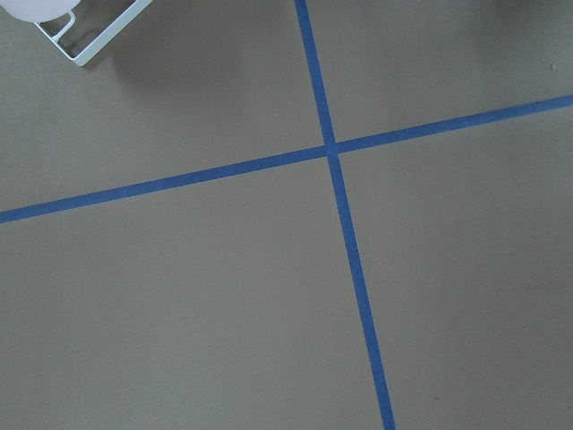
### Using depth, how far is the point at (17, 61) from the point at (236, 214) in inches?
Roughly 9.6 inches

### Quick one: depth of the point at (144, 384) in inches?
Roughly 14.2 inches

### How far is the point at (155, 320) from where the picture was taken in inches?
Roughly 14.3 inches

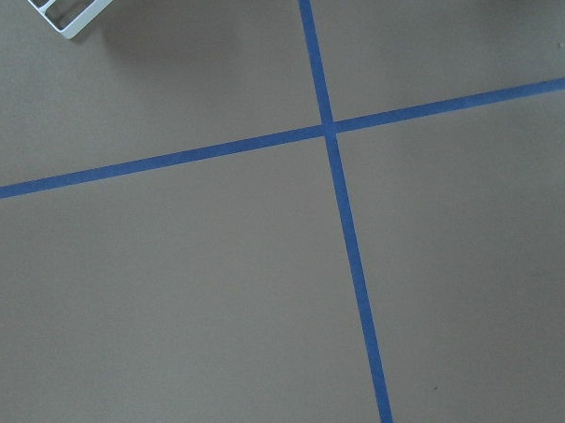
### Using depth, how far is the point at (260, 162) from the point at (308, 133) in inches?
Roughly 1.9 inches

### Quick one: depth of the point at (295, 212) in inches?
Roughly 14.3 inches

### How far is the point at (189, 107) from where the picture was taken in inches?
Roughly 14.5 inches

